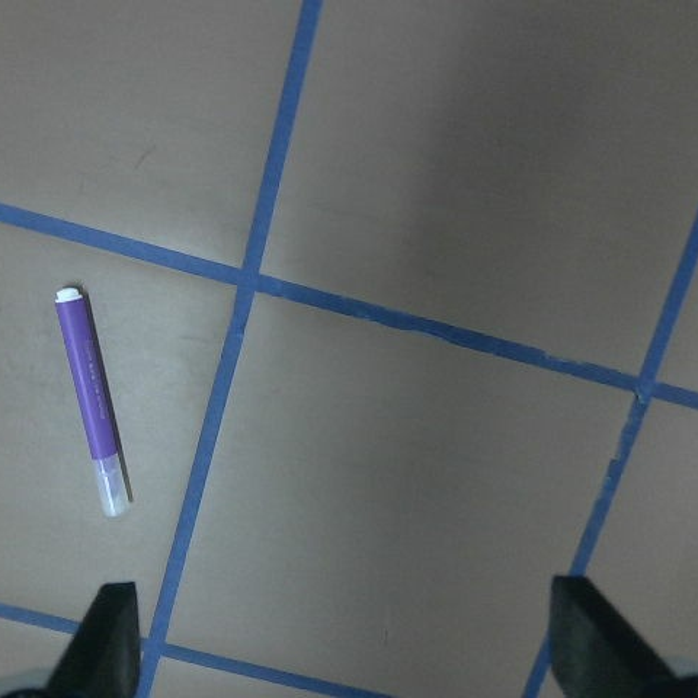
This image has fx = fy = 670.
Operator: For alignment with the purple pen seen at (x=82, y=345), how much vertical motion in the tool frame does the gripper need? Tell me briefly.
Robot: Just 1.4 in up.
Operator: By how much, and which way, is the purple pen seen at (x=82, y=345) off to the side of the gripper? Tell me briefly.
Robot: That's 5.1 in to the left.
Operator: How far should the end effector advance along its axis to be level with the purple pen seen at (x=82, y=345)? Tell me briefly.
Robot: 8.7 in.
